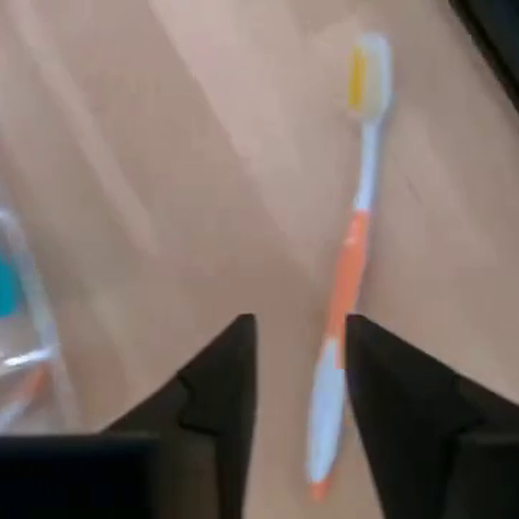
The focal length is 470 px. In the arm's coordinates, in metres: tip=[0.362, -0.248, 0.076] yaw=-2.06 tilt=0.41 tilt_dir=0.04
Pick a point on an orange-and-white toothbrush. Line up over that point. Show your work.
Orange-and-white toothbrush: at (348, 274)
Where the gripper would land: (332, 300)
Offset right in the picture ~ 0.006 m
Offset up in the picture ~ 0.010 m
Picture right, in the arm's axes = (cos(yaw), sin(yaw)) = (cos(-2.06), sin(-2.06)) = (-0.470, -0.883)
Picture up, in the arm's axes = (-sin(yaw), cos(yaw)) = (0.883, -0.470)
Move = offset right * picture right + offset up * picture up = 0.006 * (-0.470, -0.883) + 0.010 * (0.883, -0.470) = (0.006, -0.010) m
Target = tip + move = (0.362, -0.248) + (0.006, -0.010) = (0.368, -0.258) m
Length of the move = sqrt(0.006**2 + (-0.010)**2) = 0.012 m
Lined up already (within 0.02 m)? 0.012 < 0.02, so yes
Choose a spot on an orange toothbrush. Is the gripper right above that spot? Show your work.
Orange toothbrush: at (325, 431)
Where the gripper would land: (332, 300)
Offset right in the picture ~ -0.003 m
Offset up in the picture ~ -0.056 m
Picture right, in the arm's axes = (cos(yaw), sin(yaw)) = (cos(-2.06), sin(-2.06)) = (-0.470, -0.883)
Picture up, in the arm's axes = (-sin(yaw), cos(yaw)) = (0.883, -0.470)
Move = offset right * picture right + offset up * picture up = -0.003 * (-0.470, -0.883) + (-0.056) * (0.883, -0.470) = (-0.048, 0.029) m
Target = tip + move = (0.362, -0.248) + (-0.048, 0.029) = (0.314, -0.219) m
Length of the move = sqrt((-0.048)**2 + 0.029**2) = 0.056 m
Lined up (within 0.02 m)? 0.056 >= 0.02, so no
